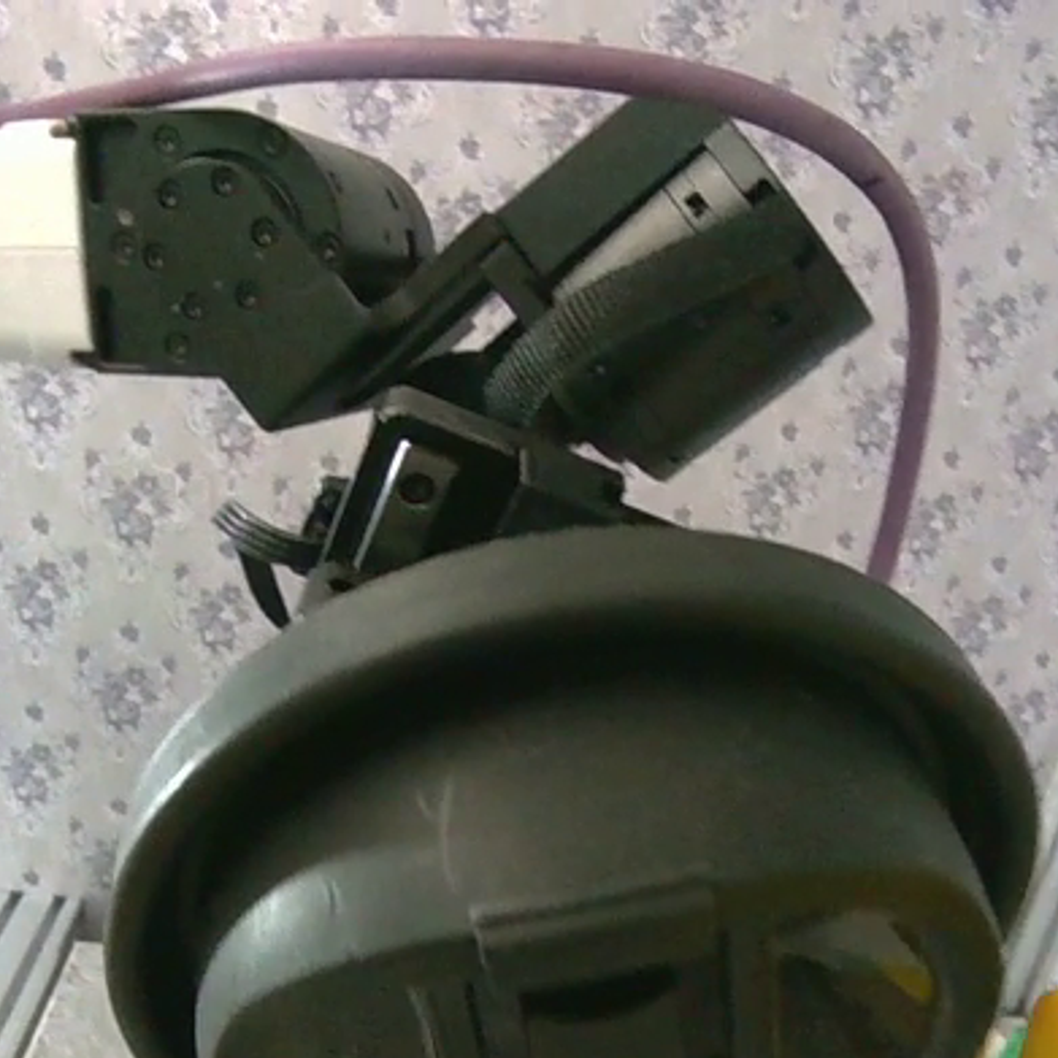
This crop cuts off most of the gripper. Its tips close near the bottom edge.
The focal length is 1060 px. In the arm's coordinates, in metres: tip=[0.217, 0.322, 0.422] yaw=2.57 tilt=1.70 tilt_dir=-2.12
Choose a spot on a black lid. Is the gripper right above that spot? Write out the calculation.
Black lid: at (569, 897)
Going straight down, the gripper lands at: (502, 1050)
Error right in the picture: about -0.001 m
Error up in the picture: about -0.017 m (measured in the arm's xy plane; from this camera angle, the point appears above the landing spot)
Picture right, in the arm's axes = (cos(yaw), sin(yaw)) = (cos(2.57), sin(2.57)) = (-0.841, 0.541)
Picture up, in the arm's axes = (-sin(yaw), cos(yaw)) = (-0.541, -0.841)
Move = error right * picture right + error up * picture up = -0.001 * (-0.841, 0.541) + (-0.017) * (-0.541, -0.841) = (0.010, 0.014) m
Goal = tip + move = (0.217, 0.322) + (0.010, 0.014) = (0.227, 0.336) m
Distance to move = sqrt(0.010^2 + 0.014^2) = 0.017 m
Lined up (within 0.02 m)? 0.017 < 0.02, so yes
